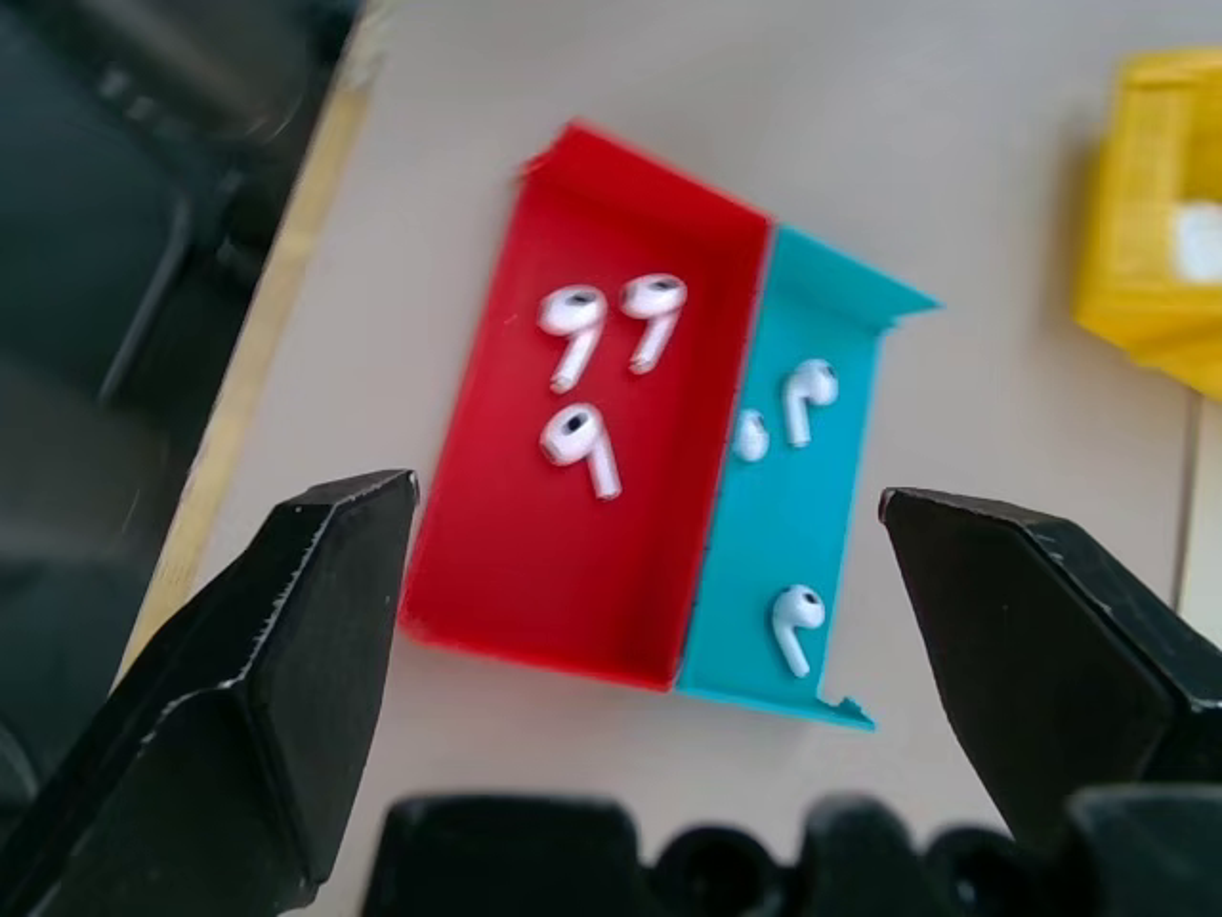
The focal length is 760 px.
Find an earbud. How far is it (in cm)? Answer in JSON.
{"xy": [575, 434], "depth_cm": 22.8}
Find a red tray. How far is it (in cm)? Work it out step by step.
Location: (531, 572)
Endpoints: (465, 374), (726, 434)
Apparent span = sqrt((726 - 465)**2 + (434 - 374)**2) = 268 px
Physical span ~ 8.1 cm
Depth = focal length * physical span / apparent span = 760 * 8.1 / 268 = 23.0 cm
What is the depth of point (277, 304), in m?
0.212
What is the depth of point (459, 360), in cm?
22.9
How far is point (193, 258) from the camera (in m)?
0.846
